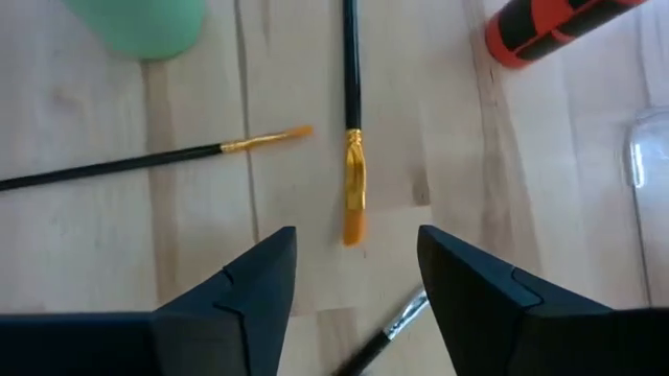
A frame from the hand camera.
If the gripper ignored the item closer to the image's bottom edge, which of the green bottle at <147, 29> or the thin paintbrush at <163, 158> would it pick? Format: JSON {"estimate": "the green bottle"}
To place a cup beside the thin paintbrush on the side away from the gold ferrule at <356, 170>, should it go left or right of the thin paintbrush in the image? Format: JSON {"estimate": "left"}
If something were placed exactly halfway between the green bottle at <147, 29> and the gold ferrule, would it appear to the left of the green bottle at <147, 29>? Format: JSON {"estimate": "no"}
With the camera held level facing south, which way from centre lies the green bottle at <147, 29>, west or east? Format: JSON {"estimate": "east"}
From the camera's view, which side of the gripper, right or left, is the same side the thin paintbrush is on? Format: JSON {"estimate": "left"}
If your eyes travel down the frame, which of the green bottle at <147, 29> or the gold ferrule is the final one they meet? Format: JSON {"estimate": "the gold ferrule"}
